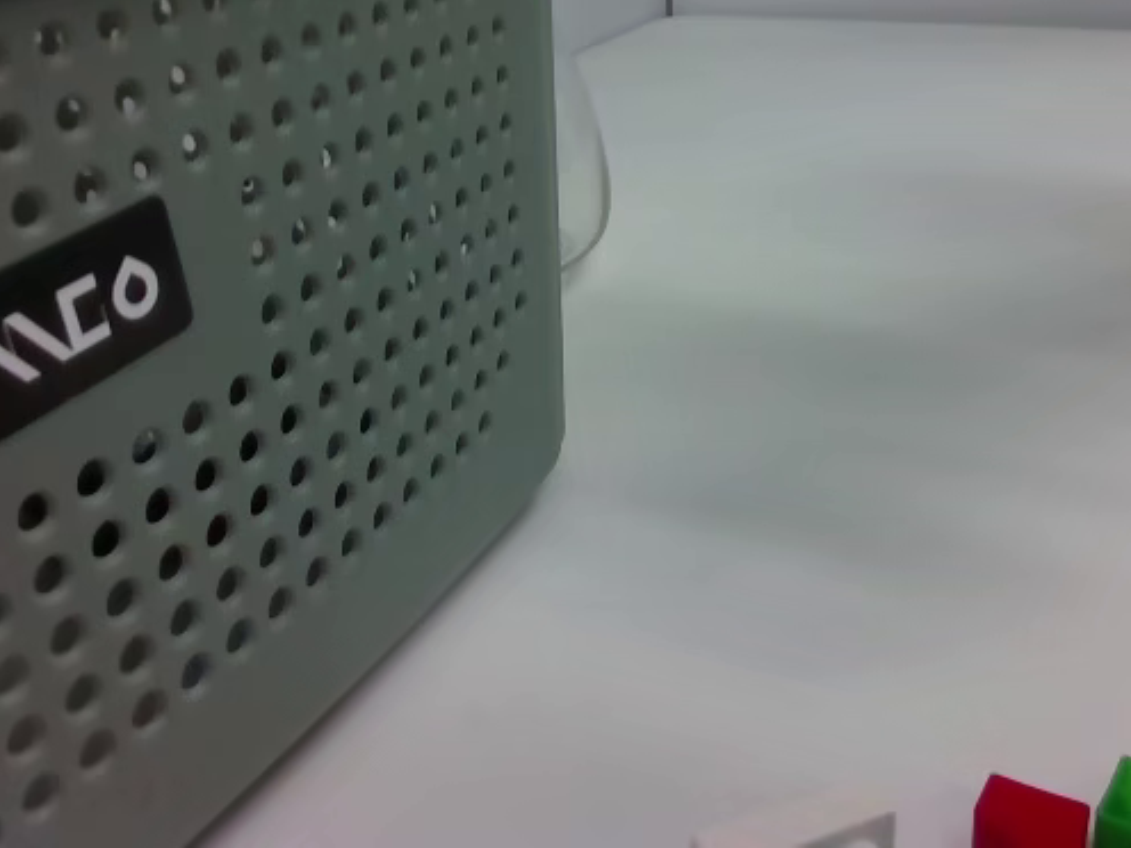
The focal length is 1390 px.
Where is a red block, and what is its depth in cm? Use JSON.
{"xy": [1018, 814], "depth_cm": 22.1}
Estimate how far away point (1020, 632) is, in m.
0.29
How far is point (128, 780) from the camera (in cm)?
21.6
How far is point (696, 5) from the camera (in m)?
0.90
